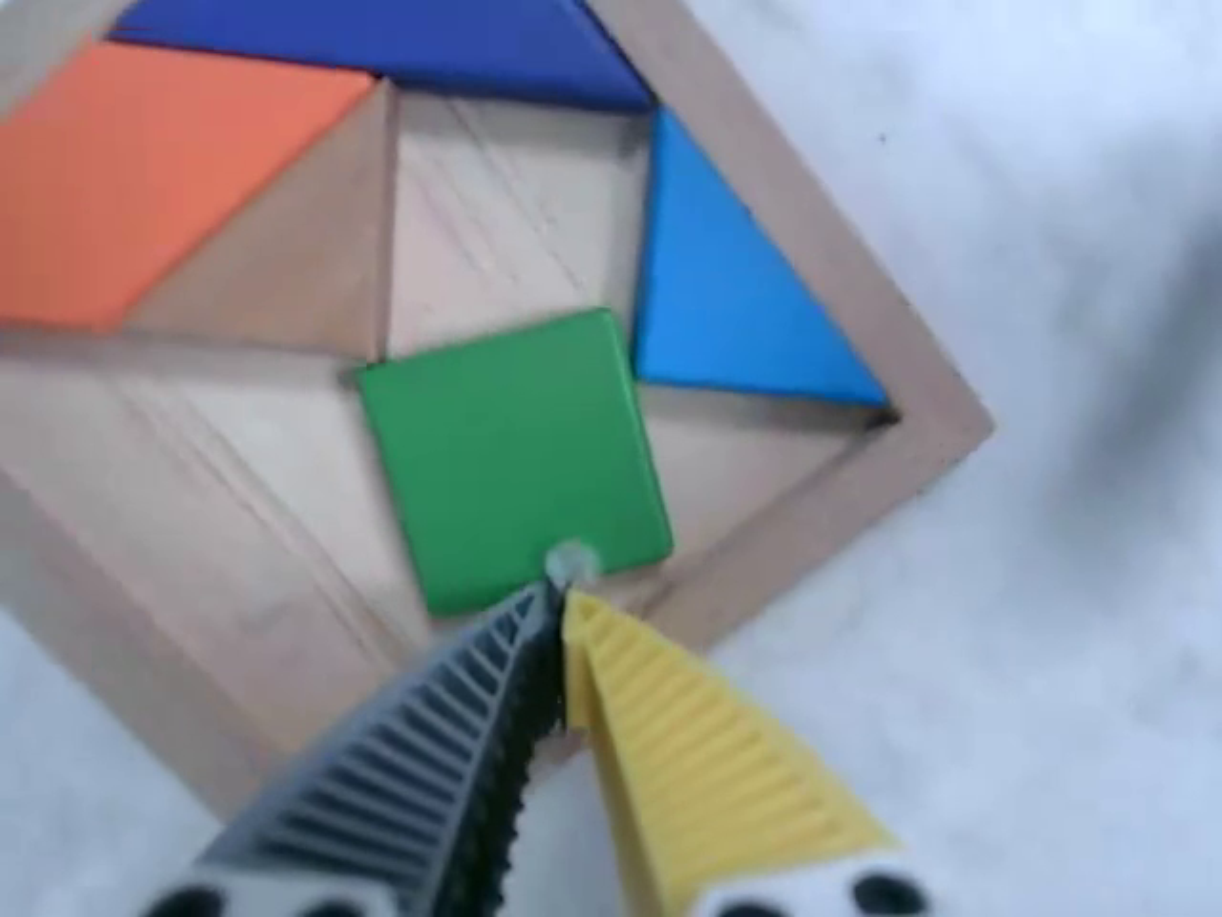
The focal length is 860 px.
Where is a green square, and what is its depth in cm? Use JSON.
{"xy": [518, 461], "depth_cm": 12.1}
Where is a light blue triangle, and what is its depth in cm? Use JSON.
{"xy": [736, 287], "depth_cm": 11.2}
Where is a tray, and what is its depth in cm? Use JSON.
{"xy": [850, 287], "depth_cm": 11.4}
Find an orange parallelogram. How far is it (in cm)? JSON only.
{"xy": [155, 172], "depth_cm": 10.7}
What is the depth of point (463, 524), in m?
0.123
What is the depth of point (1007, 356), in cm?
12.8
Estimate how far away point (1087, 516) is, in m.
0.132
